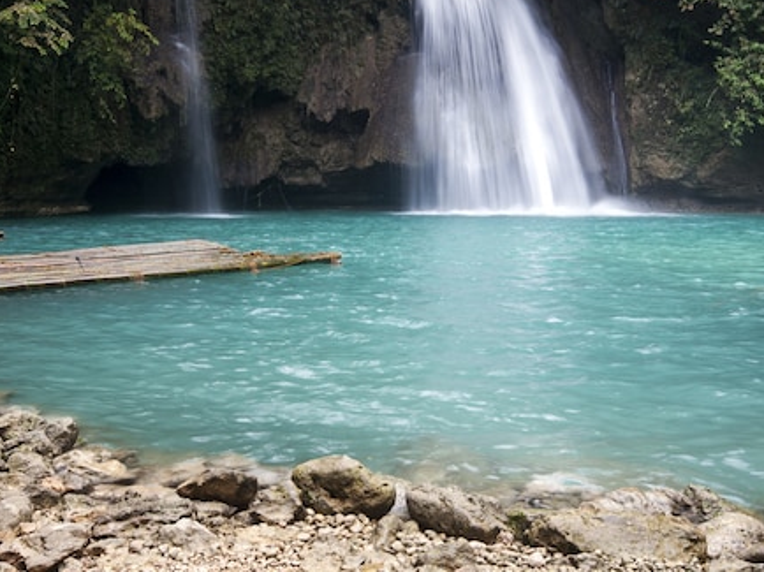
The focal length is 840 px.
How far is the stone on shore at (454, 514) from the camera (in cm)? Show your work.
Edge pixels: (405, 497), (502, 529)
Physical span: about 38.4 cm
Apparent span = sqrt((502 - 405)^2 + (529 - 497)^2) = 102 px
Distance from the camera = focal length * physical span / apparent span = 840 * 38.4 / 102 = 316.2 cm
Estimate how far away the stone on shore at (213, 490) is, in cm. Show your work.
Edge pixels: (179, 485), (254, 499)
Physical span: about 30.2 cm
Apparent span = sqrt((254 - 179)^2 + (499 - 485)^2) = 76 px
Distance from the camera = focal length * physical span / apparent span = 840 * 30.2 / 76 = 333.8 cm
